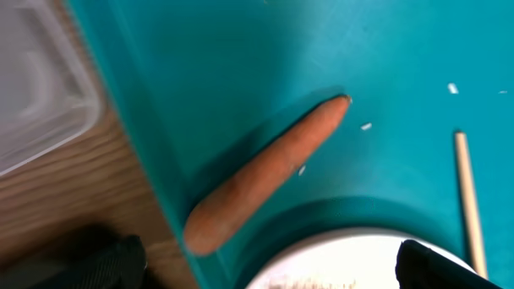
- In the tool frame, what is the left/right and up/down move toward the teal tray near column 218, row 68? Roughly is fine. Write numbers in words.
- Three centimetres left; five centimetres up
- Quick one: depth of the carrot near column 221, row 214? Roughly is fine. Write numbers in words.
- Sixteen centimetres
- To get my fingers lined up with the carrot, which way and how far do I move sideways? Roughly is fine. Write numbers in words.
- Three centimetres left
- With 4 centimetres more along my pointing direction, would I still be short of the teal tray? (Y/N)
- Y
